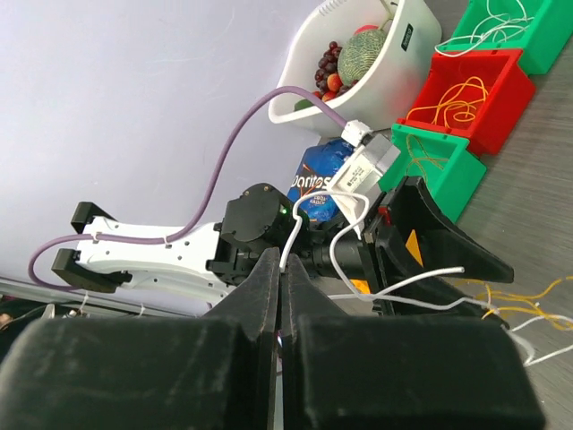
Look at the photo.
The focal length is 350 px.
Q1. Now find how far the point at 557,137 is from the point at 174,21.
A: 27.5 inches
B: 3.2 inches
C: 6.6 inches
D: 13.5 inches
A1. A

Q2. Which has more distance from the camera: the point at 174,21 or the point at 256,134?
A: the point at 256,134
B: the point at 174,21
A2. A

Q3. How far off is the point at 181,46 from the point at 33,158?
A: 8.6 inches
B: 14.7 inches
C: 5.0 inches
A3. B

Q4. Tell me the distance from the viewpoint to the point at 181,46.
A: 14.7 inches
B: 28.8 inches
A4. B

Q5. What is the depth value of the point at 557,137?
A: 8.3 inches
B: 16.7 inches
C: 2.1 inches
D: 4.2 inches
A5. B

